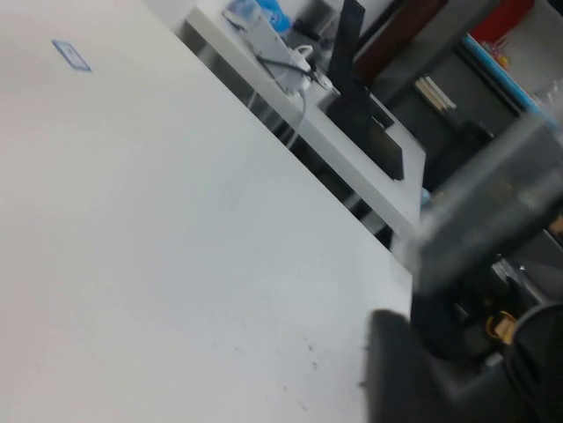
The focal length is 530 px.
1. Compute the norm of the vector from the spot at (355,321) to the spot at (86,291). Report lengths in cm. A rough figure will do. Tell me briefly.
Looks like 29cm.
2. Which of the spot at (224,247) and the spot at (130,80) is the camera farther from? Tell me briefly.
It would be the spot at (130,80).
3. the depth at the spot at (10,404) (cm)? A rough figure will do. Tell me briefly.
The camera is 24cm from the spot at (10,404).
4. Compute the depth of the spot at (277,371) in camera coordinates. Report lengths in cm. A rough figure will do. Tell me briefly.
It's roughly 38cm from the lens.
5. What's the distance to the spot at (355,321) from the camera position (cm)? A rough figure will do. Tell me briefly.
53cm from the camera.
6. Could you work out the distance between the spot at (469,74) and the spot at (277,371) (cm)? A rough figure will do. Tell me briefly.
255cm
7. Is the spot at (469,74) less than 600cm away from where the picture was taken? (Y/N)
Y.
